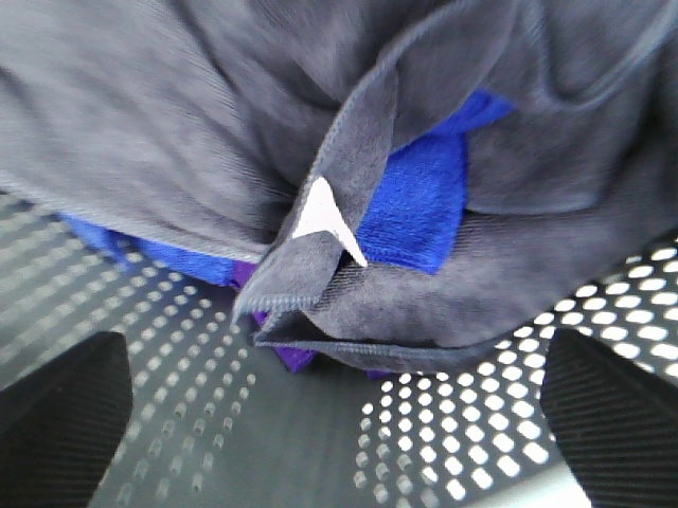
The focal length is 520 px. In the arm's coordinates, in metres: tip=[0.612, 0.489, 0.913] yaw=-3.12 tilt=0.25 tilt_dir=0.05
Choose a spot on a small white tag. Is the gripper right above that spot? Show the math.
Small white tag: at (323, 212)
Spot straight below the gripper: (396, 220)
Offset right in the image ≈ -0.022 m
Offset up in the image ≈ 0.012 m
Image right, in the arm's axes = (cos(yaw), sin(yaw)) = (cos(-3.12), sin(-3.12)) = (-1.000, -0.022)
Image up, in the arm's axes = (-sin(yaw), cos(yaw)) = (0.022, -1.000)
Move = offset right · image right + offset up · image up = -0.022 · (-1.000, -0.022) + 0.012 · (0.022, -1.000) = (0.022, -0.012) m
Goal = tip + move = (0.612, 0.489) + (0.022, -0.012) = (0.634, 0.477) m
Distance to move = √(0.022² + (-0.012)²) = 0.025 m
Lined up (within 0.02 m)? 0.025 ≥ 0.02, so no
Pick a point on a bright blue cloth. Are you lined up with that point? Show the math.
Bright blue cloth: at (418, 202)
Spot straight below the gripper: (396, 220)
Offset right in the image ≈ 0.008 m
Offset up in the image ≈ 0.008 m
Image right, in the arm's axes = (cos(yaw), sin(yaw)) = (cos(-3.12), sin(-3.12)) = (-1.000, -0.022)
Image up, in the arm's axes = (-sin(yaw), cos(yaw)) = (0.022, -1.000)
Move = offset right · image right + offset up · image up = 0.008 · (-1.000, -0.022) + 0.008 · (0.022, -1.000) = (-0.008, -0.008) m
Goal = tip + move = (0.612, 0.489) + (-0.008, -0.008) = (0.604, 0.481) m
Distance to move = √((-0.008)² + (-0.008)²) = 0.011 m
Lined up (within 0.02 m)? 0.011 < 0.02, so yes
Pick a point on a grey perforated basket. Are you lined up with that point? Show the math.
Grey perforated basket: at (445, 424)
Spot straight below the gripper: (396, 220)
Offset right in the image ≈ 0.027 m
Offset up in the image ≈ -0.078 m
Image right, in the arm's axes = (cos(yaw), sin(yaw)) = (cos(-3.12), sin(-3.12)) = (-1.000, -0.022)
Image up, in the arm's axes = (-sin(yaw), cos(yaw)) = (0.022, -1.000)
Move = offset right · image right + offset up · image up = 0.027 · (-1.000, -0.022) + (-0.078) · (0.022, -1.000) = (-0.029, 0.077) m
Goal = tip + move = (0.612, 0.489) + (-0.029, 0.077) = (0.583, 0.566) m
Distance to move = √((-0.029)² + 0.077²) = 0.082 m
Lined up (within 0.02 m)? 0.082 ≥ 0.02, so no
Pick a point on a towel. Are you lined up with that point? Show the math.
Towel: at (192, 127)
Spot straight below the gripper: (396, 220)
Offset right in the image ≈ -0.088 m
Offset up in the image ≈ 0.033 m
Image right, in the arm's axes = (cos(yaw), sin(yaw)) = (cos(-3.12), sin(-3.12)) = (-1.000, -0.022)
Image up, in the arm's axes = (-sin(yaw), cos(yaw)) = (0.022, -1.000)
Move = offset right · image right + offset up · image up = -0.088 · (-1.000, -0.022) + 0.033 · (0.022, -1.000) = (0.089, -0.031) m
Goal = tip + move = (0.612, 0.489) + (0.089, -0.031) = (0.701, 0.458) m
Distance to move = √(0.089² + (-0.031)²) = 0.094 m
Lined up (within 0.02 m)? 0.094 ≥ 0.02, so no
